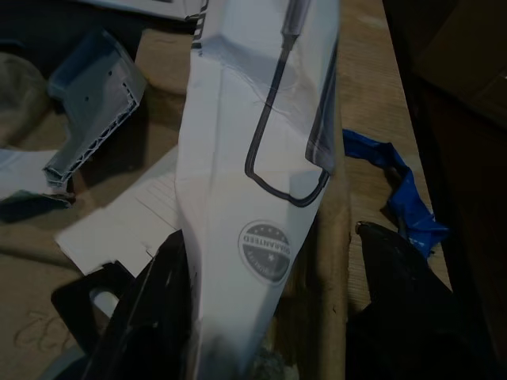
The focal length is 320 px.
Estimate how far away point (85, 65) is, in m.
0.164
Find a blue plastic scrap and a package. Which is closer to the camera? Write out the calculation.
Blue plastic scrap: at (417, 225), depth ~ 15.2 cm
Package: at (256, 150), depth ~ 9.2 cm
Depths: 9.2 < 15.2
Closer to the camera: package
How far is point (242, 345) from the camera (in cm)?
6.5
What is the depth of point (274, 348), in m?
0.103
